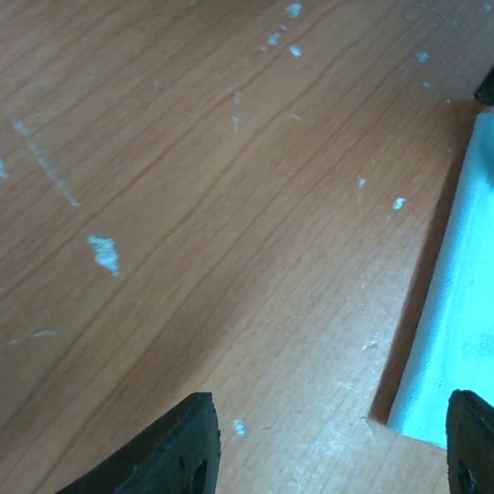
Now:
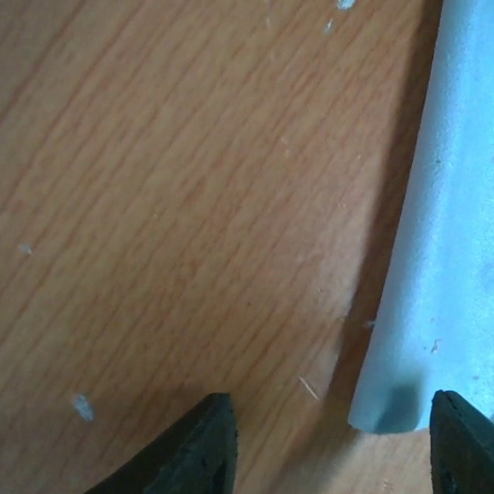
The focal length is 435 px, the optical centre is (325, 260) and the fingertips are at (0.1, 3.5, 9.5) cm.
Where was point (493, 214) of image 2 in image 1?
[469, 313]
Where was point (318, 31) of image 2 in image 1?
[383, 220]
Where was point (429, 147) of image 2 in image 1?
[444, 271]
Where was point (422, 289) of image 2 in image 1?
[437, 348]
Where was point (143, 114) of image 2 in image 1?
[294, 257]
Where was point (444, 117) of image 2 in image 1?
[453, 257]
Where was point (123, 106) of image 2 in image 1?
[285, 252]
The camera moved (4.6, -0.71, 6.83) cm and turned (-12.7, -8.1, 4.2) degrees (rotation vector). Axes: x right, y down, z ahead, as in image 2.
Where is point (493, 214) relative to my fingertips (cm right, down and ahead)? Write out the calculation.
In image 1: (469, 313)
Lens distortion: small
Corrected for the turn = (469, 313) rotated by (12.7, 8.1, -4.2) degrees = (541, 203)
Disparity in x = 541 - 493 = 48 px
Pixels from centre = 541 - 325 = 216 px
Depth = (focal length * move right - pixels from centre * move ahead) / disparity = (435 * 4.6 - 216 * 6.83) / 48 = (2001 - 1475.28) / 48 = 525.72 / 48 = 11.0 cm
Right of the camera = (x - centre x) * depth / focal length = (493 - 325) * 11.0 / 435 = 4.2 cm
Down from the camera = (y - centre y) * depth / focal length = (214 - 260) * 11.0 / 435 = -1.2 cm
From the fingertips = (right, down, depth) - fingertips = (4.2, -1.2, 11.0) - (0.1, 3.5, 9.5) = (4.1, -4.7, 1.5) cm
If I closed now, would that point be between the fingertips? no
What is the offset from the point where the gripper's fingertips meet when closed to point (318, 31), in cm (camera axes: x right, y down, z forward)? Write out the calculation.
In image 1: (383, 220)
Lens distortion: small
Corrected for the turn = (383, 220) rotated by (12.7, 8.1, -4.2) degrees = (445, 109)
Disparity in x = 445 - 318 = 127 px
Pixels from centre = 445 - 325 = 120 px
Depth = (focal length * move right - pixels from centre * move ahead) / disparity = (435 * 4.6 - 120 * 6.83) / 127 = (2001 - 819.6) / 127 = 1181.4 / 127 = 9.3 cm
Right of the camera = (x - centre x) * depth / focal length = (318 - 325) * 9.3 / 435 = -0.1 cm
Down from the camera = (y - centre y) * depth / focal length = (31 - 260) * 9.3 / 435 = -4.9 cm
From the fingertips = (right, down, depth) - fingertips = (-0.1, -4.9, 9.3) - (0.1, 3.5, 9.5) = (-0.2, -8.4, -0.2) cm
If I closed now, would that point be between the fingertips? no
